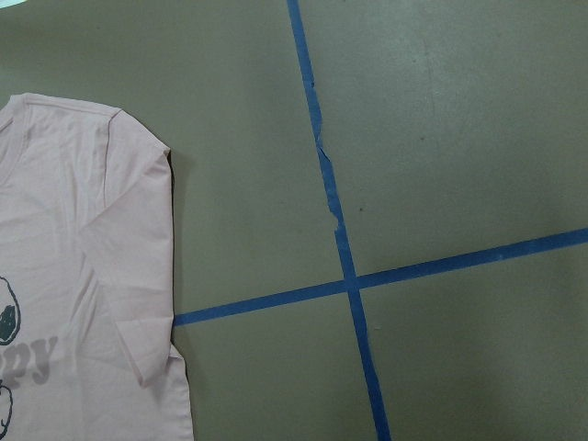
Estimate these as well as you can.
Pixel <434, 142> sits 33.7cm from the camera.
Along the camera's viewing axis, pixel <266, 376> is 35.3cm out.
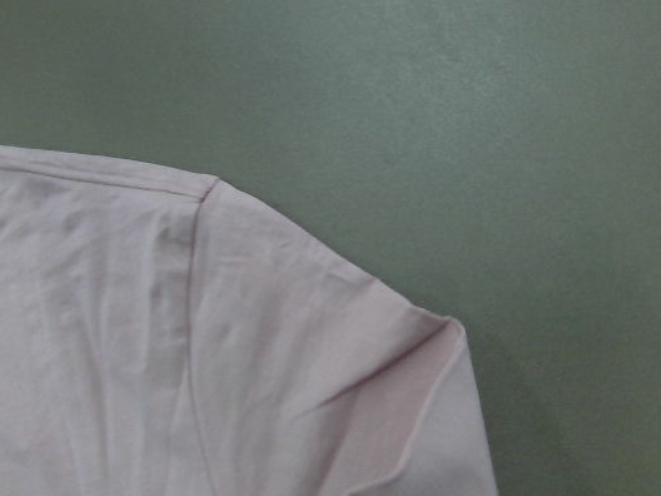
Pixel <261, 352> sits 21.7cm from the camera.
Along the camera's viewing axis, pixel <610, 85> is 21.8cm out.
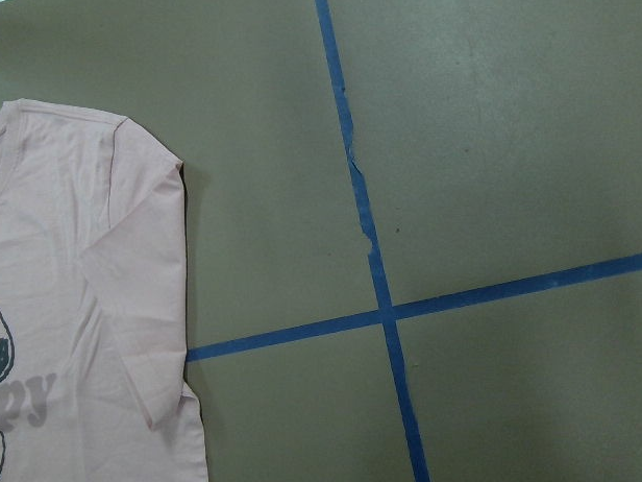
Pixel <563, 76> sits 32.9cm from the camera.
Along the camera's viewing axis, pixel <268, 446> is 35.9cm out.
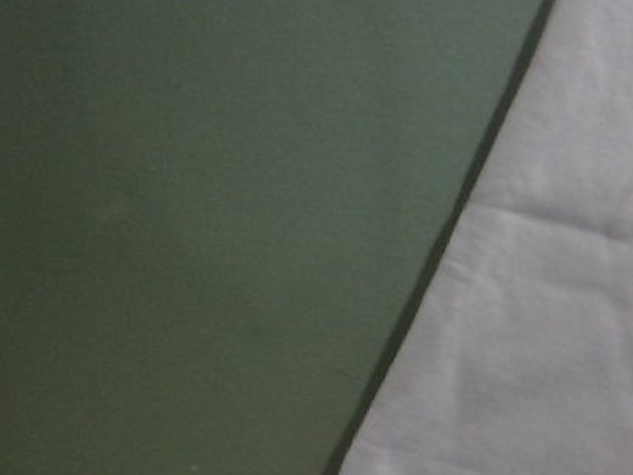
Pixel <351, 65> sits 16.7cm from the camera.
Along the camera's viewing axis, pixel <115, 213> is 16.2cm out.
